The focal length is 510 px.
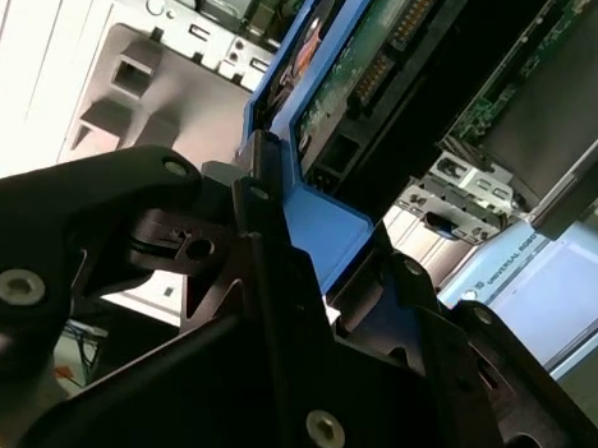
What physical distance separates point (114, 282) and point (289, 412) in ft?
0.17

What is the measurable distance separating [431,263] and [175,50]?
35.6cm

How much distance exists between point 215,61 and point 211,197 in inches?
14.40

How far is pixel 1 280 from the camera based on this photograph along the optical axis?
66 mm

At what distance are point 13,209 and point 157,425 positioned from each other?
1.63 inches

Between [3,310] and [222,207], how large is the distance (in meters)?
0.06

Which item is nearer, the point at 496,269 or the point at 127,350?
the point at 496,269

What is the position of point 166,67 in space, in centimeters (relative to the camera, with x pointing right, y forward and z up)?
(-11.8, 44.3, 14.0)

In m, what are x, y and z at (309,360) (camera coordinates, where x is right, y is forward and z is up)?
(0.002, 0.077, -0.021)

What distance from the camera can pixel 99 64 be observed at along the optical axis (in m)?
0.44

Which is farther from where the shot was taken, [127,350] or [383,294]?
[127,350]

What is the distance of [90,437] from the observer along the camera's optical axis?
2.27 inches

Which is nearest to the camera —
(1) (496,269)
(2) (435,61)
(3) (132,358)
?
(2) (435,61)

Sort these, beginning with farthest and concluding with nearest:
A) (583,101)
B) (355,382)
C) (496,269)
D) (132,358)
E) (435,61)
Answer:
(132,358), (496,269), (583,101), (435,61), (355,382)

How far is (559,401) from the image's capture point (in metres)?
0.10

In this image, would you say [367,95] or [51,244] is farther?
[367,95]

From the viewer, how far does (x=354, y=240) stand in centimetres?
13.7

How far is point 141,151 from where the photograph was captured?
107 millimetres

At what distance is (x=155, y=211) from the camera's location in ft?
0.33

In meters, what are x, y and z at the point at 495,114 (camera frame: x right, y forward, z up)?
(0.180, 0.473, 0.101)

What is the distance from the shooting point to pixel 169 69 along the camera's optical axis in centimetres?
44.5

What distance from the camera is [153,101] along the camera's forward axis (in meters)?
0.46

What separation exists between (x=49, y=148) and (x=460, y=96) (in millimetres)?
462
